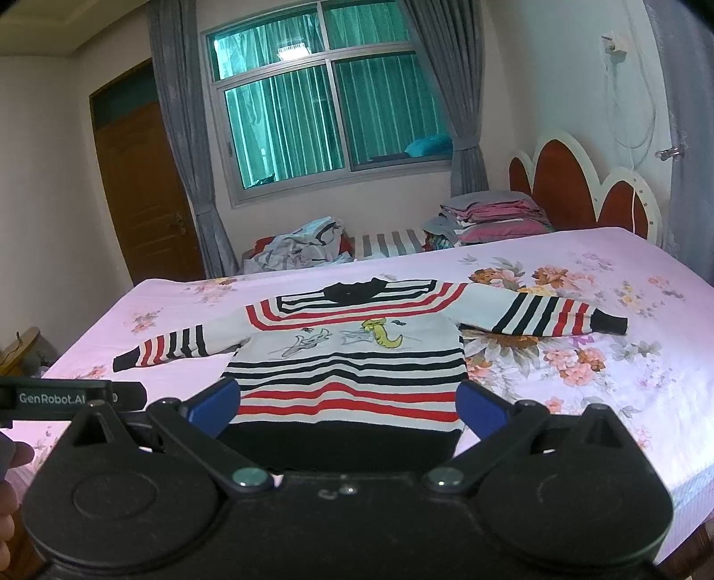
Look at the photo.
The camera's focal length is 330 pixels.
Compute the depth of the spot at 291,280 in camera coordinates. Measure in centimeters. approx. 95.4 cm
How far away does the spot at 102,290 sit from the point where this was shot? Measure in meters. approx. 2.283 m
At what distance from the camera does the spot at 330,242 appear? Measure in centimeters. approx. 191.7 cm
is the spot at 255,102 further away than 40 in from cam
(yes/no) yes
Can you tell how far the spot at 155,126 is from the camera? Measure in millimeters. approx. 1975 mm
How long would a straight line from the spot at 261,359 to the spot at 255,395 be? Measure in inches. approx. 4.6 in
